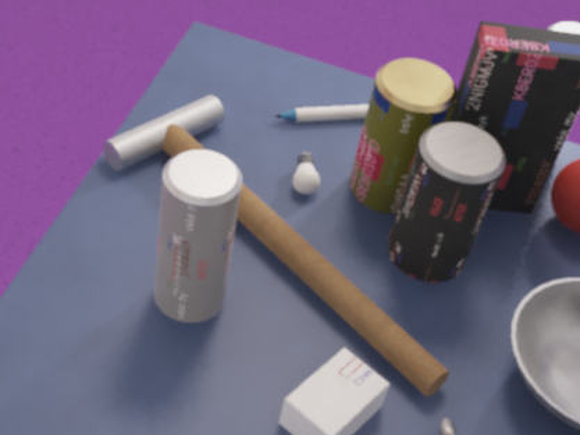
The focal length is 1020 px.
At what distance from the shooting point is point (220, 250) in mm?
706

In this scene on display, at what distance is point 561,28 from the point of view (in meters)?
0.863

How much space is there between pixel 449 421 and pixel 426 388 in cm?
2.9

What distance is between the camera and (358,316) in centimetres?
76.0

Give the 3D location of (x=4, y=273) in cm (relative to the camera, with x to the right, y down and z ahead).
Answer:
(-47.4, 9.3, 170.4)

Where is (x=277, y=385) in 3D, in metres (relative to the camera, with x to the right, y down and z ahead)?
(-0.009, 0.122, 0.732)

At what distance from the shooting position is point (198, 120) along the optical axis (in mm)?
885

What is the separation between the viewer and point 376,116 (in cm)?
80.8

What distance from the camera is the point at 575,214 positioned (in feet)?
2.792

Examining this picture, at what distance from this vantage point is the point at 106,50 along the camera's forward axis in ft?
7.033

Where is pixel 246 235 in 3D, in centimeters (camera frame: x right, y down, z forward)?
(-3.5, 1.5, 82.9)

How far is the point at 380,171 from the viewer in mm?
834

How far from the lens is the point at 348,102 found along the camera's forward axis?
0.966 meters
